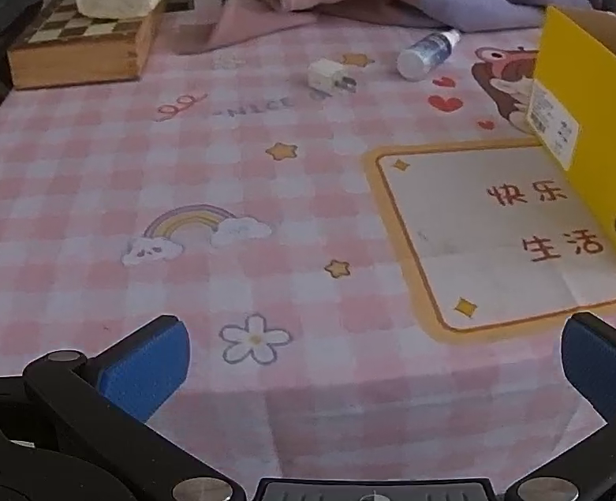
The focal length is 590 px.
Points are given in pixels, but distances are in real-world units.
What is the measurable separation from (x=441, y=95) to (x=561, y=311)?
0.949ft

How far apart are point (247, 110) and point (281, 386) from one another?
0.303 m

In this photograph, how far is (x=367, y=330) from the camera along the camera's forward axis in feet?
1.117

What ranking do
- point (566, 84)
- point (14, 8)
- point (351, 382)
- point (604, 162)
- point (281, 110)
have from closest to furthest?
point (351, 382) < point (604, 162) < point (566, 84) < point (281, 110) < point (14, 8)

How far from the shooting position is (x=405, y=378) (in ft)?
1.038

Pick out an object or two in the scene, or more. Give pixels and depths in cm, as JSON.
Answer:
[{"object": "pink checked tablecloth", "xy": [187, 186], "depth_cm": 44.2}]

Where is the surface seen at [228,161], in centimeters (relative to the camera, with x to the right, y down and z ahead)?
(-6.5, -7.1, 47.0)

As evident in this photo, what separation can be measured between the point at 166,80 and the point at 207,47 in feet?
0.262

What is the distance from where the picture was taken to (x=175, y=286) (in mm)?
367

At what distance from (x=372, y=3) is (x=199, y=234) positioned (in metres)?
0.445

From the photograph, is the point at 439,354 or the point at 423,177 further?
the point at 423,177

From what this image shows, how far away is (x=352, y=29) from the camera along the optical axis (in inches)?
26.95

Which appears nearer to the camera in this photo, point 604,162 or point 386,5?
point 604,162

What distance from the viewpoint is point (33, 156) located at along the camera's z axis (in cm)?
47.5

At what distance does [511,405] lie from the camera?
1.115ft

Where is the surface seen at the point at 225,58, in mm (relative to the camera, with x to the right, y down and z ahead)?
(-94, -206, 617)

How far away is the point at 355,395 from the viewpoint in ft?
1.045

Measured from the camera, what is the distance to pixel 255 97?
1.810 feet
